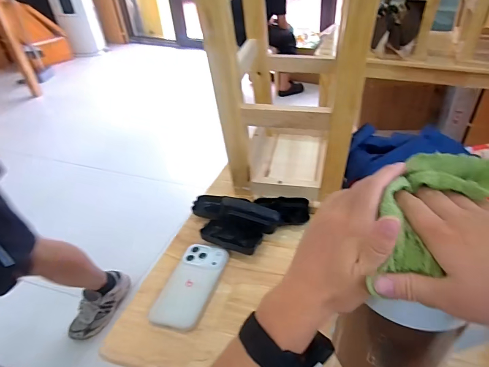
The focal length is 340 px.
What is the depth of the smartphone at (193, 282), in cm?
54.5
